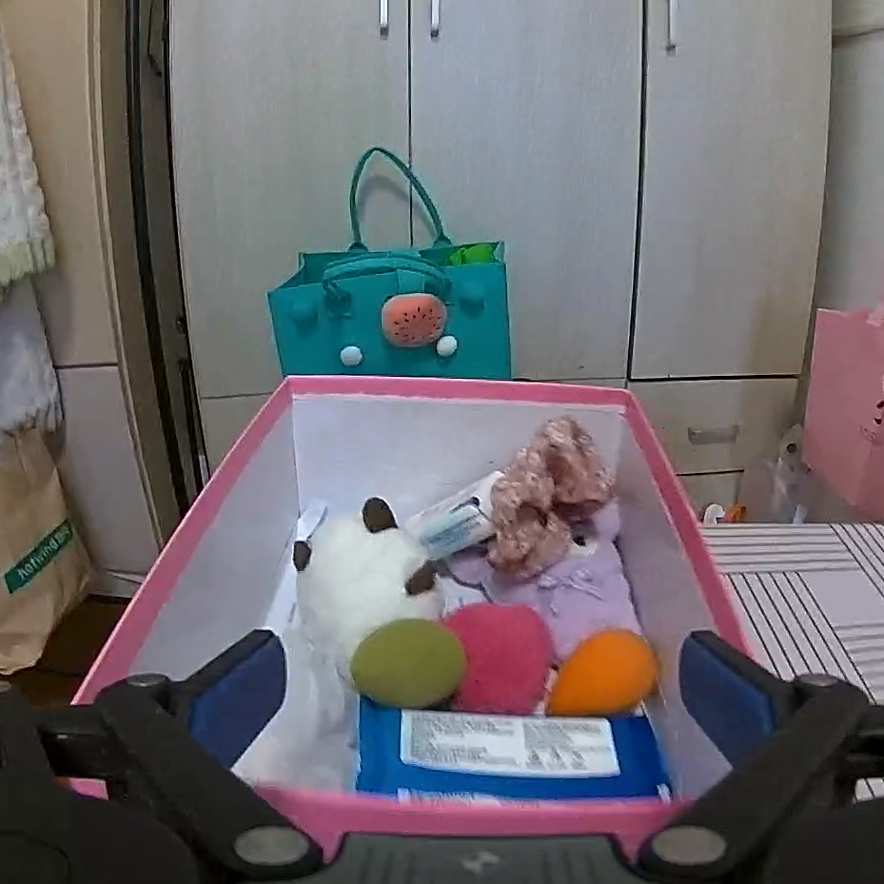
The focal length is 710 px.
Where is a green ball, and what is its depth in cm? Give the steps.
Pixel: (405, 661)
Edges: (408, 619), (408, 707)
Apparent span = 707 - 619 = 88 px
Real span ≈ 3.8 cm
Depth = focal length * real span / apparent span = 710 * 3.8 / 88 = 30.7 cm
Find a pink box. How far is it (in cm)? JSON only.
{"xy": [336, 442], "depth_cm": 43.1}
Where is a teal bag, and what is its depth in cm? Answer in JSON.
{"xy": [336, 323], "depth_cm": 86.8}
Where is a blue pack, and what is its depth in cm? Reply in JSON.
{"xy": [426, 756], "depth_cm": 27.4}
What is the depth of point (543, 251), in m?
1.06
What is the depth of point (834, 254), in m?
1.10
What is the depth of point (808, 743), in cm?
7.7
